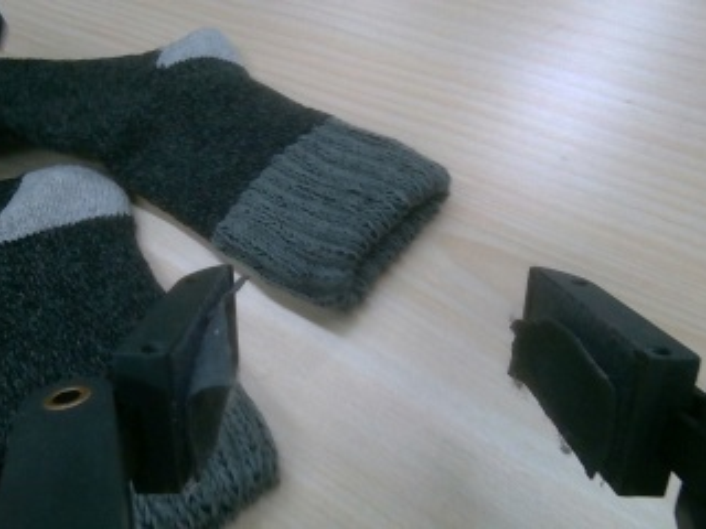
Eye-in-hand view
Q1. Estimate how far from the lens the spot at pixel [338, 91] is.
A1. 0.240 m

Q2. What's the distance from my viewpoint to the spot at pixel [140, 230]?
A2. 0.202 m

Q3. How far from the camera would you say the spot at pixel [148, 109] is?
A3. 0.217 m

Q4. Is the spot at pixel [519, 133] out past 0.4 m from the camera?
A4. no

Q5. Between the spot at pixel [698, 197] and the spot at pixel [446, 236], how far is it?
A5. 0.098 m

Q6. Tell me the distance from the camera to the spot at pixel [698, 197].
A6. 0.190 m

Q7. What depth does the camera see the spot at pixel [482, 236] at?
A7. 0.194 m

